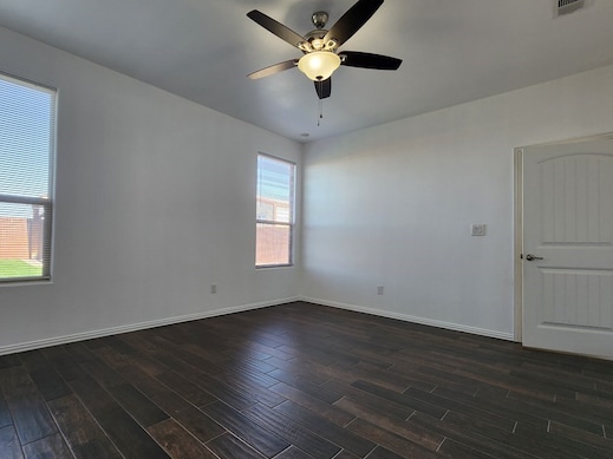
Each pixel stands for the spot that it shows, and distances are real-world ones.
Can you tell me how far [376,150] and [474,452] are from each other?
3842mm

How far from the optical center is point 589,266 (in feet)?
10.6

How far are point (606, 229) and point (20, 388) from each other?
5.01 m

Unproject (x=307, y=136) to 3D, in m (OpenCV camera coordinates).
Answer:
(-0.01, -1.51, 5.19)

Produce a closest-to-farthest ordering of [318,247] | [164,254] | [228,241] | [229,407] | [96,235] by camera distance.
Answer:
[229,407]
[96,235]
[164,254]
[228,241]
[318,247]

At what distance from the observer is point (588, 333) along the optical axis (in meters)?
3.16

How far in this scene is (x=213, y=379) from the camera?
2.25 m

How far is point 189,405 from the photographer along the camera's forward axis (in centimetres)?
189

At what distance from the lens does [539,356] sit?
3110 millimetres

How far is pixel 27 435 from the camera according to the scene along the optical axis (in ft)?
4.90

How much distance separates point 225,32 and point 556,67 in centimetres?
310

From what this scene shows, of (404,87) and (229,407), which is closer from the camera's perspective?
(229,407)

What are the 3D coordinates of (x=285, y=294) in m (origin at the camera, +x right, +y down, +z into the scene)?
(-0.38, 1.10, 5.22)

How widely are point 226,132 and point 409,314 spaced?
3.51 m

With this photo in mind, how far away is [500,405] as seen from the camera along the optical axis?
212cm

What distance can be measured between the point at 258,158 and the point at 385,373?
349 centimetres

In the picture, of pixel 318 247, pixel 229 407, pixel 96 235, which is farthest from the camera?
pixel 318 247

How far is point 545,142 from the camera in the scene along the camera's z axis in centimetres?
353

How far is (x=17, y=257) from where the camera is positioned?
8.52ft

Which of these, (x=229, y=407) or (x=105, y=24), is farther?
(x=105, y=24)

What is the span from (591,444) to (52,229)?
4180 mm

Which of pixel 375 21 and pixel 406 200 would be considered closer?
pixel 375 21

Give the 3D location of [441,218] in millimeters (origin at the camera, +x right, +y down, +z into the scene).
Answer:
(1678, -125, 4126)
